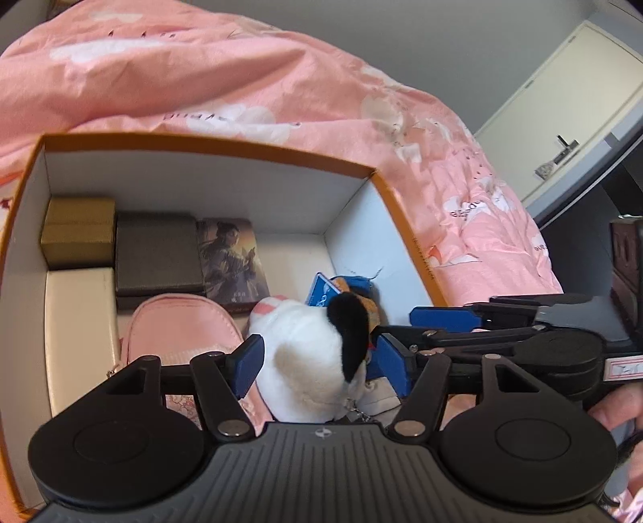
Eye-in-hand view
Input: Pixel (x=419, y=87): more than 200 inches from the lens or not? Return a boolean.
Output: false
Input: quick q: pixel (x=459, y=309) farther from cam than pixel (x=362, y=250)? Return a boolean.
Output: false
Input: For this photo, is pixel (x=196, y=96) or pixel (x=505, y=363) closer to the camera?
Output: pixel (x=505, y=363)
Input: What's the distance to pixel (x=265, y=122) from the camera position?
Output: 13.6 inches
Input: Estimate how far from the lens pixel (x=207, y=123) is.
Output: 11.5 inches
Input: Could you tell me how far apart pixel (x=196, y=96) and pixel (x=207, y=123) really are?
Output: 2.6 inches
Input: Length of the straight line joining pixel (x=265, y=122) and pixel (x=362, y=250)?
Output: 8.1 inches
